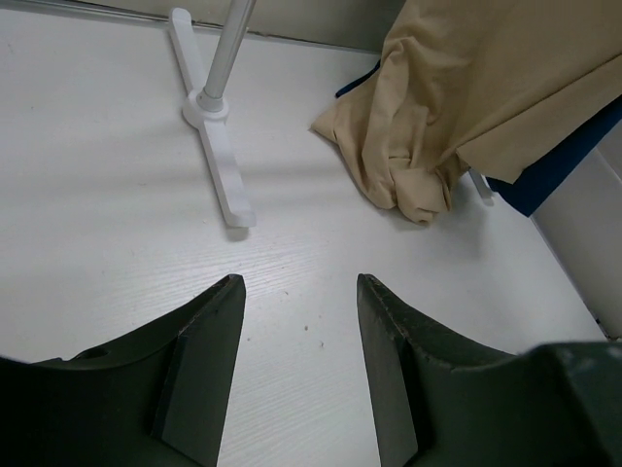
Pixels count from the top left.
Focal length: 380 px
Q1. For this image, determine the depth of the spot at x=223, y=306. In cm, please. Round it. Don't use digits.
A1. eleven centimetres

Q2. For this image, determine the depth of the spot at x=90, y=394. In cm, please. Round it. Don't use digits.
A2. five centimetres

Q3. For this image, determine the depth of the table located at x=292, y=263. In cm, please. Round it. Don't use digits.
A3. forty-eight centimetres

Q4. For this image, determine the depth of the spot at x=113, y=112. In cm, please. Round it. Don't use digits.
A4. forty-seven centimetres

